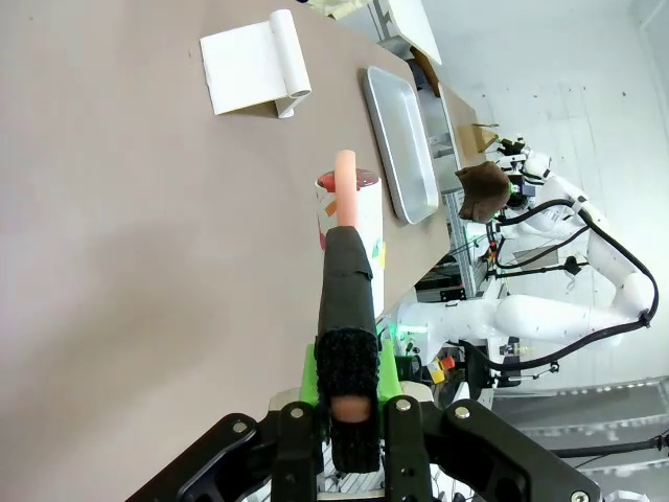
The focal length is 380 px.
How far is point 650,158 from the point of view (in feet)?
8.859

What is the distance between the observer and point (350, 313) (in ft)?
0.416

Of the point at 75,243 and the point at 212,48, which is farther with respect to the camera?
the point at 212,48

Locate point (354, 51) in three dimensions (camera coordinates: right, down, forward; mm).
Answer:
(29, -475, 726)

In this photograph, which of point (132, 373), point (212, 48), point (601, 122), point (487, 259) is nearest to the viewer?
point (132, 373)

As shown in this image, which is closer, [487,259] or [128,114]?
[128,114]

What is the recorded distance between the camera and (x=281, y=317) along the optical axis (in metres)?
0.455

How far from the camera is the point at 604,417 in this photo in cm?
313.5

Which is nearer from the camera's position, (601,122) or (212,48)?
(212,48)

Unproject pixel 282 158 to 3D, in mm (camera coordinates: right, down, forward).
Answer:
(-78, -150, 484)

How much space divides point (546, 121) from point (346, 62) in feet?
11.585

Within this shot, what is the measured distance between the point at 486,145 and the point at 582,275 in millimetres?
2212

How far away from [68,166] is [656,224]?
167.85 inches

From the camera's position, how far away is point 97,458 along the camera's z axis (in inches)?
9.22

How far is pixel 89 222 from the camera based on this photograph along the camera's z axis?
0.847 feet

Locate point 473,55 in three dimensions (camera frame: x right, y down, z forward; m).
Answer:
(1.437, -2.348, 3.506)

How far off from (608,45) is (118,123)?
4241 millimetres

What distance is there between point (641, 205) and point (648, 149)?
22.85 inches

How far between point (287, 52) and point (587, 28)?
4.070 meters

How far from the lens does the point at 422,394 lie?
12.4 centimetres

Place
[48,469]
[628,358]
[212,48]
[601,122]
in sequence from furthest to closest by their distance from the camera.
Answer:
[628,358], [601,122], [212,48], [48,469]

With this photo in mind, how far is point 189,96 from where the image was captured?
354 millimetres

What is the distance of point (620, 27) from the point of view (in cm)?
242.8
